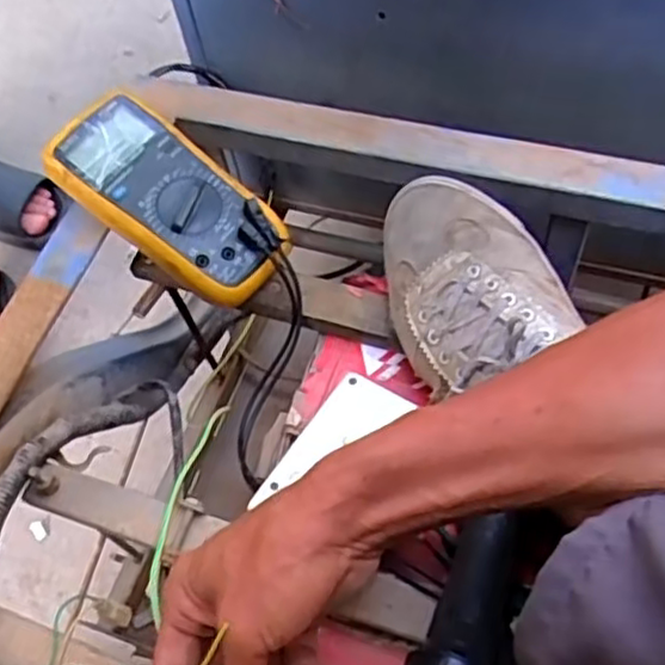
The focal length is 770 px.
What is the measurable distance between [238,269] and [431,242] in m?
0.134

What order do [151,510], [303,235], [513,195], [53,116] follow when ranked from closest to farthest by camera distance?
[151,510] < [513,195] < [303,235] < [53,116]

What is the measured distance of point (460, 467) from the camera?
1.119ft

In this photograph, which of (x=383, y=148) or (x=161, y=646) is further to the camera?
(x=383, y=148)

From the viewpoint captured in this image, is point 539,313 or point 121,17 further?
point 121,17

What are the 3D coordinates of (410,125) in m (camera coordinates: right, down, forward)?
(0.058, -0.155, 0.579)

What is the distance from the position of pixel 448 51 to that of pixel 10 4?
100.1 cm

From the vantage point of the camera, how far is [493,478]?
338 mm

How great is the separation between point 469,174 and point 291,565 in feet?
1.052

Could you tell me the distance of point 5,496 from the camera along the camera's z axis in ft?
1.580

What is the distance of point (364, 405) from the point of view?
49.4 centimetres

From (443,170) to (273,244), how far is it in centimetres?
13.9

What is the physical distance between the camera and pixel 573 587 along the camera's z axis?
298 millimetres

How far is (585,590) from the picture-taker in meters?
0.292

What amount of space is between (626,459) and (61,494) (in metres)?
0.361

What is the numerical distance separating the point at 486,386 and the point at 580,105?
306 millimetres

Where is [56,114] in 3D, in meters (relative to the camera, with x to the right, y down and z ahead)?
(-0.425, -0.337, 1.176)

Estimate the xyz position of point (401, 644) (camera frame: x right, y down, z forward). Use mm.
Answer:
(40, 179, 447)

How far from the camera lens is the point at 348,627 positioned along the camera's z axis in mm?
456

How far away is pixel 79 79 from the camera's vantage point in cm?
121.0

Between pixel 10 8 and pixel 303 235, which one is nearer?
pixel 303 235

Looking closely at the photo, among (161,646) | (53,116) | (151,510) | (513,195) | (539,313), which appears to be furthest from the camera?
(53,116)

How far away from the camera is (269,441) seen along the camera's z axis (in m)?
0.523
